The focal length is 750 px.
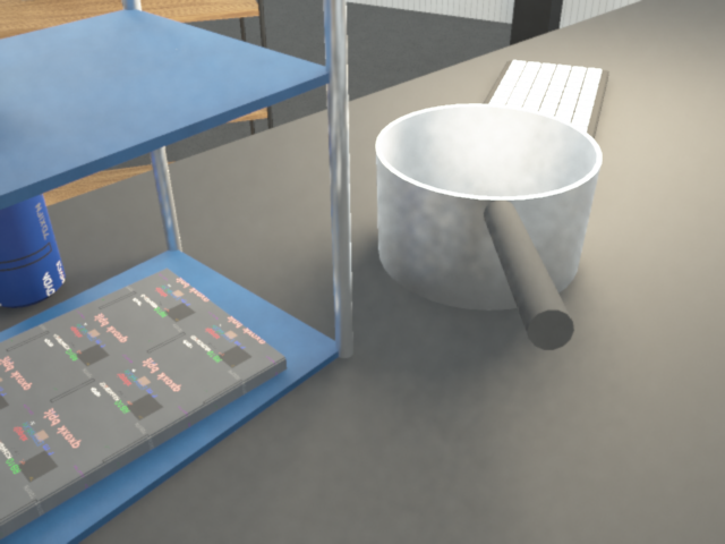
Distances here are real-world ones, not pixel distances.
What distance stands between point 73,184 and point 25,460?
4.535 ft

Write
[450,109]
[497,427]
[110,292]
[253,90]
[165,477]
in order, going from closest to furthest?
[253,90], [165,477], [497,427], [110,292], [450,109]

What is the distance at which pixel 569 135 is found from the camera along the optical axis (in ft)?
1.99

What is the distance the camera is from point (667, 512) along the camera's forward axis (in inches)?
16.01

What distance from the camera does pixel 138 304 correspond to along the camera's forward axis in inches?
21.30

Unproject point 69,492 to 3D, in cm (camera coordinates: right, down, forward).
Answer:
(-16.0, 12.0, 40.9)

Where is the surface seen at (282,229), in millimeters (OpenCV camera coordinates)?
(-70, -37, 657)

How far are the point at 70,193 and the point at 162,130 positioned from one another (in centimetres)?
142.6

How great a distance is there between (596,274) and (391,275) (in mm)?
163

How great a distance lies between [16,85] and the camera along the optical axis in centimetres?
39.0

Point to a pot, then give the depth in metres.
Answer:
(453, 227), 0.523 metres

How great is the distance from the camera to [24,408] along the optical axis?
1.490 feet

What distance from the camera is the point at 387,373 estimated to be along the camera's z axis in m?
0.50

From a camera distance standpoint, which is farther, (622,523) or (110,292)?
(110,292)

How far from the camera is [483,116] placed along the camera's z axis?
2.116 feet

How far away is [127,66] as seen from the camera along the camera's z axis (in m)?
0.41

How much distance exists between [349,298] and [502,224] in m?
0.11

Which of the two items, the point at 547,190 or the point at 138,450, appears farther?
the point at 547,190
